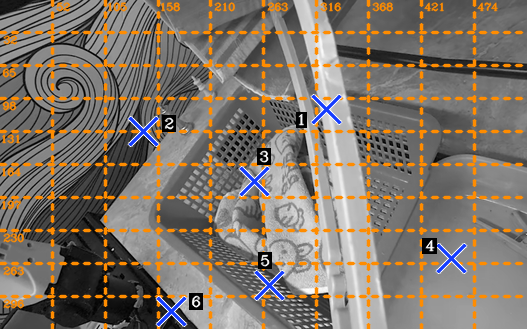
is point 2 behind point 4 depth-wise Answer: Yes.
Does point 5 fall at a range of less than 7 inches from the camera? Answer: No.
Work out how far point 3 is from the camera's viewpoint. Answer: 20.3 inches.
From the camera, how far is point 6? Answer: 20.9 inches.
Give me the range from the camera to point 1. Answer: 3.3 inches.
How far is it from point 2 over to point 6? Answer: 17.7 inches.
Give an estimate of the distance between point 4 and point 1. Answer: 13.4 inches.
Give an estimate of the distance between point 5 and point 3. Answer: 6.3 inches.
